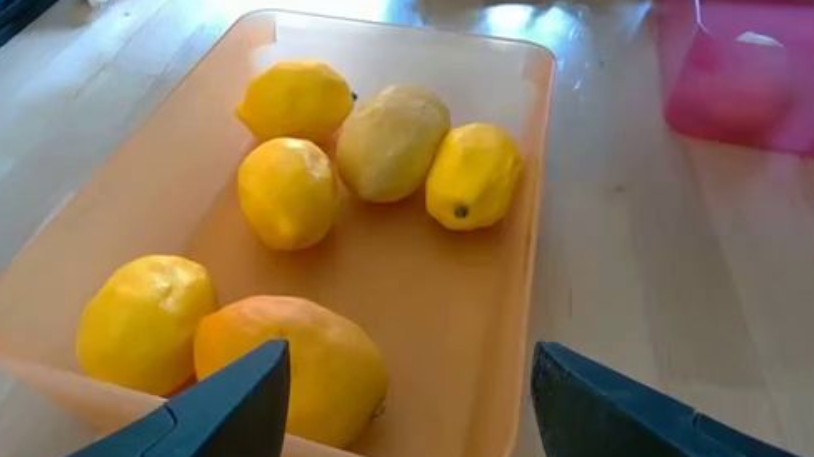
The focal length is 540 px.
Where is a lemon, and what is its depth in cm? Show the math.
Position in the image: (152, 301)
Endpoints: (91, 300), (192, 336)
Size in the image = √((192 - 91)² + (336 - 300)²) = 107 px
Physical size ≈ 4.1 cm
Depth = focal length · physical size / size in the image = 540 · 4.1 / 107 = 20.7 cm
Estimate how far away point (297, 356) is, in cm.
18.2
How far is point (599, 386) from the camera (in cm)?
8.4
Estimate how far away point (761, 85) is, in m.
0.311
